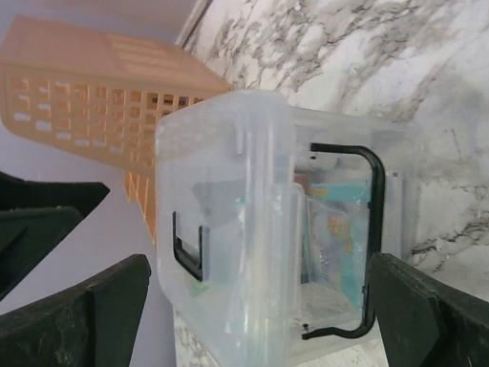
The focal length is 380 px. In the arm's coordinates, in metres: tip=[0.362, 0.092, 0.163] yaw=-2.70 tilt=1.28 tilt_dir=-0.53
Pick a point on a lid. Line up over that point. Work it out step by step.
Lid: pixel (230, 197)
Spot straight below the gripper: (483, 245)
Offset right in the image ≈ -0.072 m
Offset up in the image ≈ 0.030 m
Image right, in the arm's axes = (cos(yaw), sin(yaw)) = (cos(-2.70), sin(-2.70)) = (-0.904, -0.427)
Image up, in the arm's axes = (-sin(yaw), cos(yaw)) = (0.427, -0.904)
Move = offset right × image right + offset up × image up = -0.072 × (-0.904, -0.427) + 0.030 × (0.427, -0.904) = (0.078, 0.004) m
Goal = tip + move = (0.362, 0.092) + (0.078, 0.004) = (0.440, 0.096) m
Distance to move = √(0.078² + 0.004²) = 0.078 m
Lined up to begin with (within 0.02 m)? 0.078 ≥ 0.02, so no
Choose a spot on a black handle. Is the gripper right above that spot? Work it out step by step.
Black handle: pixel (376, 201)
Spot straight below the gripper: (483, 245)
Offset right in the image ≈ -0.014 m
Offset up in the image ≈ 0.026 m
Image right, in the arm's axes = (cos(yaw), sin(yaw)) = (cos(-2.70), sin(-2.70)) = (-0.904, -0.427)
Image up, in the arm's axes = (-sin(yaw), cos(yaw)) = (0.427, -0.904)
Move = offset right × image right + offset up × image up = -0.014 × (-0.904, -0.427) + 0.026 × (0.427, -0.904) = (0.024, -0.018) m
Goal = tip + move = (0.362, 0.092) + (0.024, -0.018) = (0.386, 0.074) m
Distance to move = √(0.024² + (-0.018)²) = 0.030 m
Lined up (within 0.02 m)? 0.030 ≥ 0.02, so no
